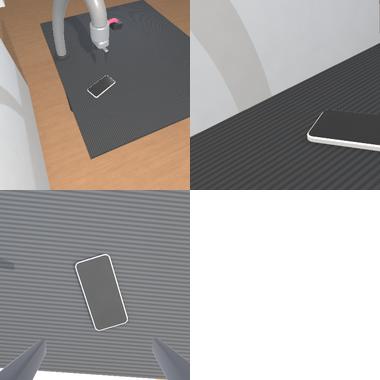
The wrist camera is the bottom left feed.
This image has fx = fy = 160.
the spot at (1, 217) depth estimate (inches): 12.6
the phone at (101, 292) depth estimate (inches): 12.8
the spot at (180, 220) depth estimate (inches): 12.2
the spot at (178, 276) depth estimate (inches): 12.8
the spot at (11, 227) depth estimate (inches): 12.7
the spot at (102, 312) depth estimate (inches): 13.0
